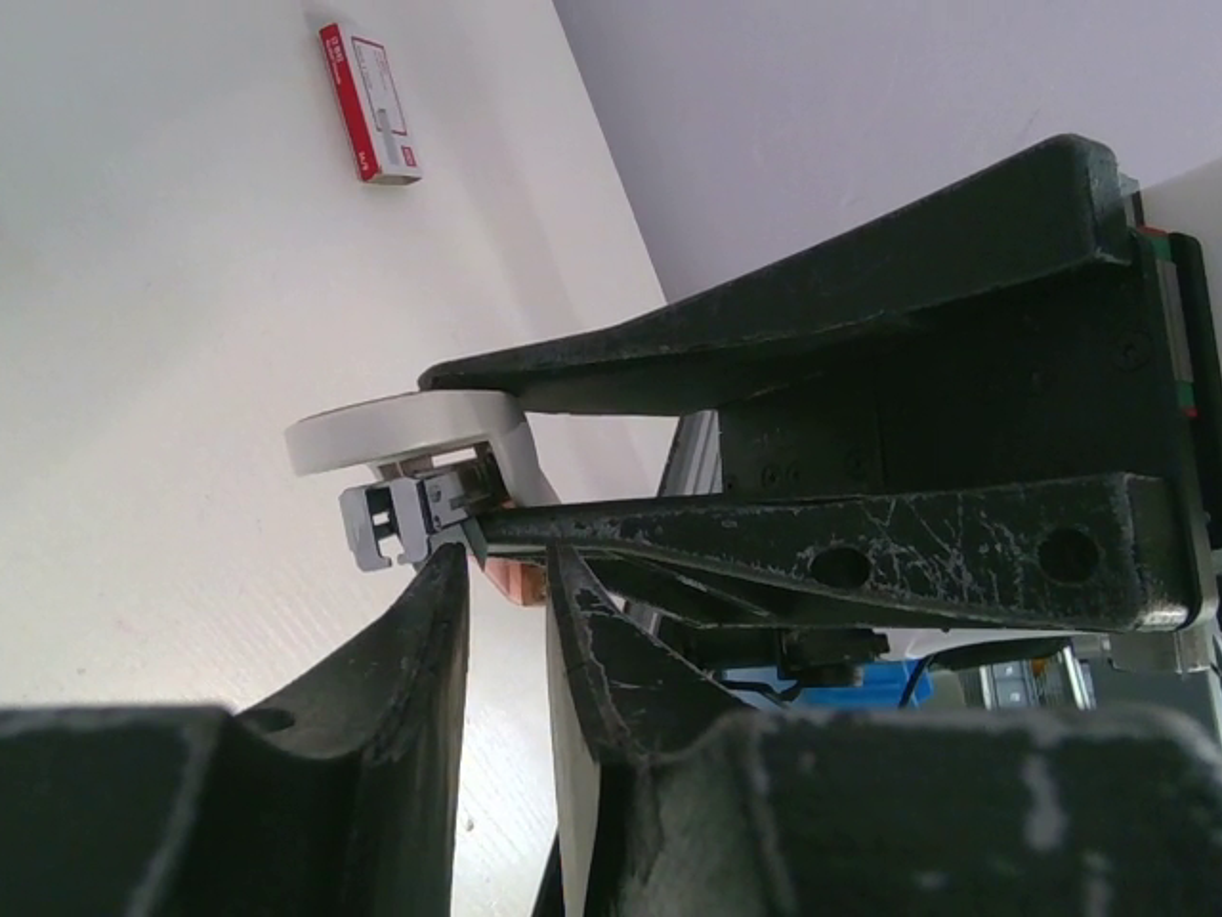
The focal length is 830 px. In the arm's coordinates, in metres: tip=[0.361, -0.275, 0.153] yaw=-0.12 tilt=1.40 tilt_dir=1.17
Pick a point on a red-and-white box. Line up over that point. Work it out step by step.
Red-and-white box: pixel (356, 56)
Where the gripper would land: (54, 632)
Gap right in the picture ≈ 0.076 m
Gap up in the picture ≈ 0.264 m
Picture right, in the arm's axes = (cos(yaw), sin(yaw)) = (cos(-0.12), sin(-0.12)) = (0.993, -0.120)
Picture up, in the arm's axes = (-sin(yaw), cos(yaw)) = (0.120, 0.993)
Move = gap right × picture right + gap up × picture up = 0.076 × (0.993, -0.120) + 0.264 × (0.120, 0.993) = (0.107, 0.253) m
Goal = tip + move = (0.361, -0.275) + (0.107, 0.253) = (0.468, -0.022) m
Distance to move = √(0.107² + 0.253²) = 0.275 m
Lined up before moving (within 0.02 m)? 0.275 ≥ 0.02, so no
